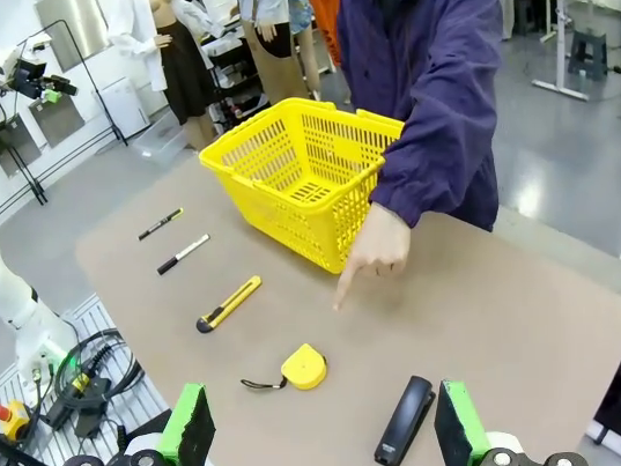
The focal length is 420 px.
Query: Is the tape measure near (303, 368) in excess of 30 inches from the lens? Reply YES or NO.
Result: NO
Query: Checking: how far is point (596, 456) from my camera right now, in inches?
Result: 41.1
Query: What's the depth to point (39, 253), in inches?
Result: 110.6
Query: Looking at this photo, what's the depth of point (548, 15), in inches?
Result: 150.1
Query: Point (26, 230) is further than point (541, 397) by how much, in inches?
Result: 107.3
Query: Let me know the depth of point (310, 150). (Unit: inches)
Result: 36.1
Query: How distant is the tape measure near (303, 368) from point (197, 199), in inches?
Result: 23.8
